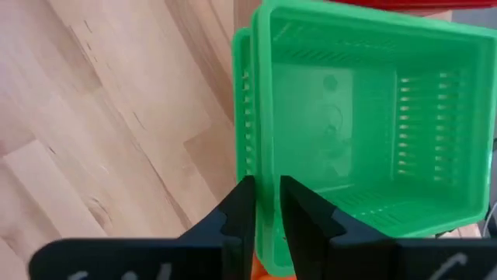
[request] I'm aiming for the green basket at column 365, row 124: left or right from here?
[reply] Should be right.
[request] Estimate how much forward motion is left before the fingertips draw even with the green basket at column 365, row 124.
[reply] About 107mm along the axis.
